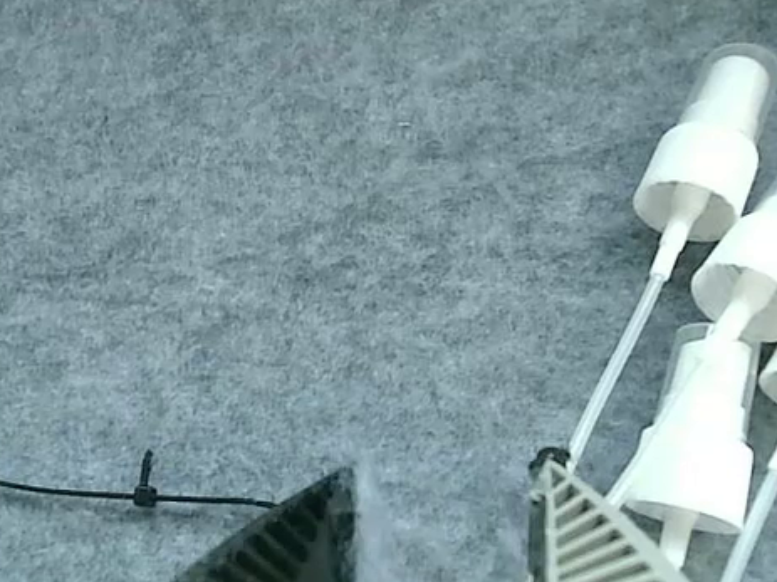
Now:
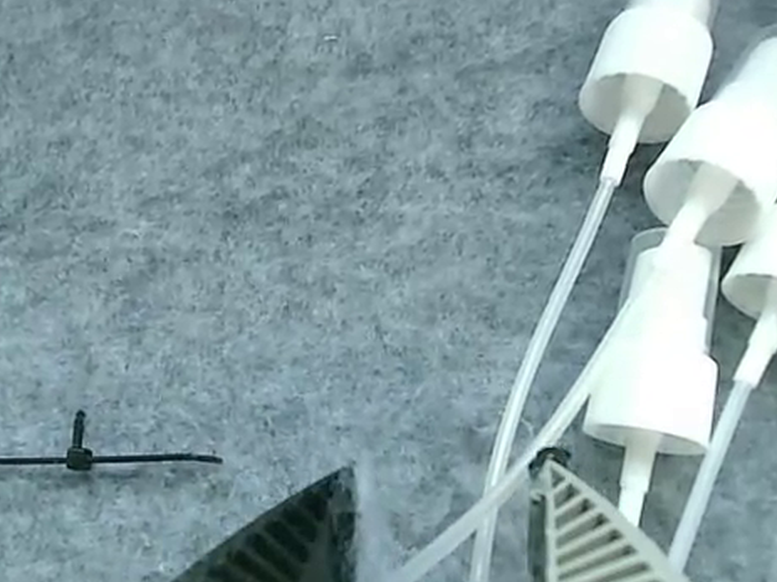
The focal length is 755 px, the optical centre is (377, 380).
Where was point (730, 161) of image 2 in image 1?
[772, 268]
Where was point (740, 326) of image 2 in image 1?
[774, 416]
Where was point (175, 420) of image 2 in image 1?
[237, 465]
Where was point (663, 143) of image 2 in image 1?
[710, 243]
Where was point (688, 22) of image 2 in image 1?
[737, 138]
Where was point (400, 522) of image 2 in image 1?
[444, 577]
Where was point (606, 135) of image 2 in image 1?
[657, 232]
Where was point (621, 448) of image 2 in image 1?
[659, 523]
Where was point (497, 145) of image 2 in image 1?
[553, 232]
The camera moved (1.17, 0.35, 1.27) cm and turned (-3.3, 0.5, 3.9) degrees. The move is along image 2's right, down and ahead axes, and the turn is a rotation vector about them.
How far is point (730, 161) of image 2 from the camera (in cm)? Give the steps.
Same point in image 1: (772, 268)
Lens distortion: small
With the camera's turn undone = (772, 268) rotated by (3.3, -0.5, -3.9) degrees = (758, 197)
Disparity in y = 197 − 161 = 36 px
Pixels from centre = 197 − 380 = -183 px
Depth = (focal length × move down − pixels from centre × move ahead) ÷ disparity = (755 × 0.35 − (-183) × 1.27) ÷ 36 = (264.25 − (-232.41)) ÷ 36 = 496.66 ÷ 36 = 13.8 cm
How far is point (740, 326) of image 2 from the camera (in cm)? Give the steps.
Same point in image 1: (774, 416)
Lens distortion: small
With the camera's turn undone = (774, 416) rotated by (3.3, -0.5, -3.9) degrees = (766, 346)
Disparity in x = 766 − 740 = 26 px
Pixels from centre = 766 − 377 = 389 px
Depth = (focal length × move right − pixels from centre × move ahead) ÷ disparity = (755 × 1.17 − 389 × 1.27) ÷ 26 = (883.35 − 494.03) ÷ 26 = 389.32 ÷ 26 = 15.0 cm
